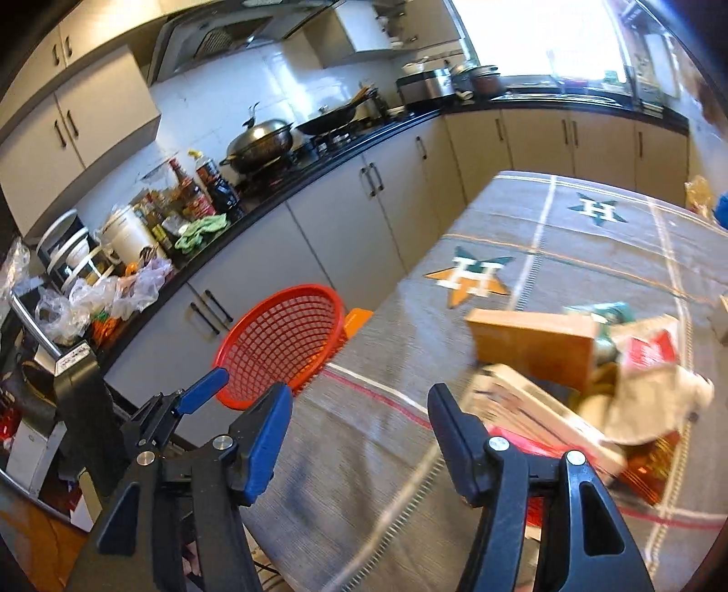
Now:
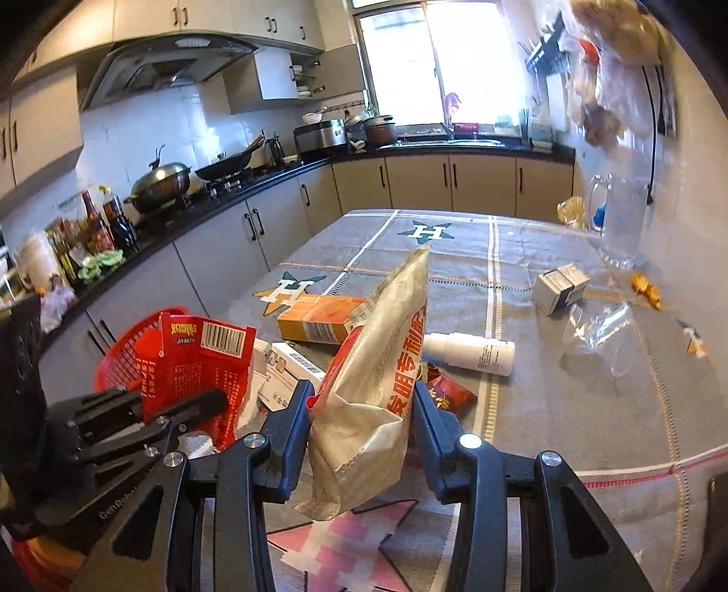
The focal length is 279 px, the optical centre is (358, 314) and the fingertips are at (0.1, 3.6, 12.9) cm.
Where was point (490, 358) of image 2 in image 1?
[696, 399]
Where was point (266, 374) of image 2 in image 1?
[487, 411]
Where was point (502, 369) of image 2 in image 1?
[700, 410]
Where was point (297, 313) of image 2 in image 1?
[509, 314]
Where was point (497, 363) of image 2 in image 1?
[699, 404]
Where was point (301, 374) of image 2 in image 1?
[550, 421]
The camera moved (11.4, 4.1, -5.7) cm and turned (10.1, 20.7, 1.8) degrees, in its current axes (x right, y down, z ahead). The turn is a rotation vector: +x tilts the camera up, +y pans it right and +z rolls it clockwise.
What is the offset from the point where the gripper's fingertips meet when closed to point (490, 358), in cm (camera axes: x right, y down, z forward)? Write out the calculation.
Match in image 1: (696, 399)
Lens distortion: too large to triangulate
Depth by eye ~ 21.0 cm
Right of the camera ~ 10.8 cm
Down from the camera ~ 3.6 cm
From the fingertips = (right, down, depth) - fingertips = (10.8, 3.6, 21.0) - (0.1, 3.6, 12.9) = (10.7, 0.0, 8.1) cm
Would the fingertips close on that exact spot? no
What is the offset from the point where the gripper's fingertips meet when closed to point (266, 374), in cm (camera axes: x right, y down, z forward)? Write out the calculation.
Match in image 1: (487, 411)
Lens distortion: too large to triangulate
Depth by eye ~ 23.1 cm
Right of the camera ~ -8.0 cm
Down from the camera ~ 5.2 cm
From the fingertips = (right, down, depth) - fingertips = (-8.0, 5.2, 23.1) - (0.1, 3.6, 12.9) = (-8.1, 1.6, 10.2) cm
Would the fingertips close on that exact spot? no
